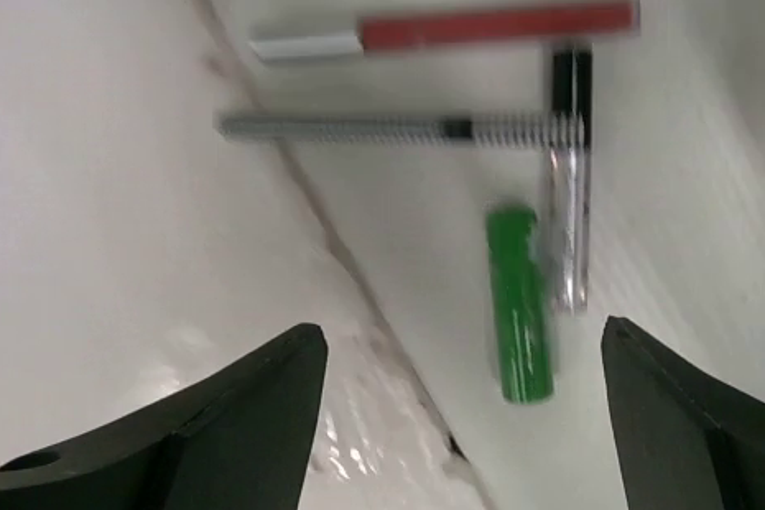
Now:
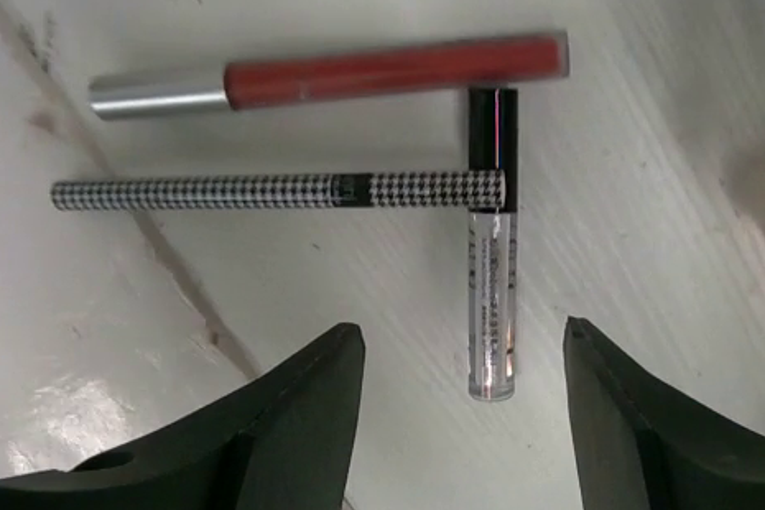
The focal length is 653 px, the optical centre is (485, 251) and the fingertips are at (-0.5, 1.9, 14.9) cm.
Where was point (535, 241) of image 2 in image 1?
[606, 176]
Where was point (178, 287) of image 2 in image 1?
[307, 203]
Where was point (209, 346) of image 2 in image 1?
[327, 253]
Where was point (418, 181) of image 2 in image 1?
[511, 120]
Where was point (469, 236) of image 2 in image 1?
[550, 170]
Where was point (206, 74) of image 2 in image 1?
[344, 28]
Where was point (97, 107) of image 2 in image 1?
[261, 55]
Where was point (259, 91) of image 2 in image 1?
[386, 42]
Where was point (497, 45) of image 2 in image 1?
[581, 5]
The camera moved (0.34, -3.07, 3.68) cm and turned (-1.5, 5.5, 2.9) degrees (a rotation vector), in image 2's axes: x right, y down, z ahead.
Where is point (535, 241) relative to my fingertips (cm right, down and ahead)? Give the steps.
Match in image 1: (606, 176)
Lens distortion: small
With the camera's turn undone = (606, 176) rotated by (1.5, -5.5, -2.9) degrees = (538, 155)
Shift in y = 155 - 241 = -86 px
Pixels from centre = 155 - 251 = -96 px
Depth = (focal length * move down - pixels from centre * move ahead) / shift = (653 * (-3.07) - (-96) * 3.68) / (-86) = (-2004.71 - (-353.28)) / (-86) = -1651.43 / (-86) = 19.2 cm
Right of the camera = (x - centre x) * depth / focal length = (535 - 485) * 19.2 / 653 = 1.5 cm
Down from the camera = (y - centre y) * depth / focal length = (241 - 251) * 19.2 / 653 = -0.3 cm
Offset = (right, down, depth) - fingertips = (1.5, -0.3, 19.2) - (-0.5, 1.9, 14.9) = (2.0, -2.2, 4.3) cm
If I closed now, would that point be between the fingertips? no
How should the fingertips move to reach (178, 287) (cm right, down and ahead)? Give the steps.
Match in image 1: (307, 203)
Lens distortion: small
With the camera's turn undone = (307, 203) rotated by (1.5, -5.5, -2.9) degrees = (234, 195)
Shift in y = 195 - 287 = -92 px
Pixels from centre = 195 - 251 = -56 px
Depth = (focal length * move down - pixels from centre * move ahead) / shift = (653 * (-3.07) - (-56) * 3.68) / (-92) = (-2004.71 - (-206.08)) / (-92) = -1798.63 / (-92) = 19.6 cm
Right of the camera = (x - centre x) * depth / focal length = (178 - 485) * 19.6 / 653 = -9.2 cm
Down from the camera = (y - centre y) * depth / focal length = (287 - 251) * 19.6 / 653 = 1.1 cm
Offset = (right, down, depth) - fingertips = (-9.2, 1.1, 19.6) - (-0.5, 1.9, 14.9) = (-8.7, -0.8, 4.7) cm
If I closed now, would that point be between the fingertips? no
